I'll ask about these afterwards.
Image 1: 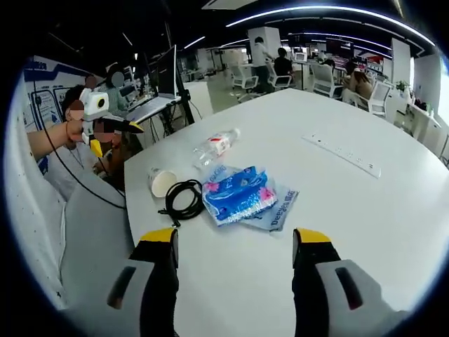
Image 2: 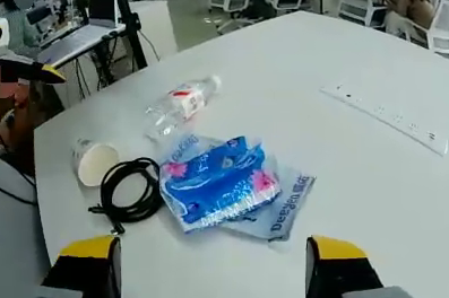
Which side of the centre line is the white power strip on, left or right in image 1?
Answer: right
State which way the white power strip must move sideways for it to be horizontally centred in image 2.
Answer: left
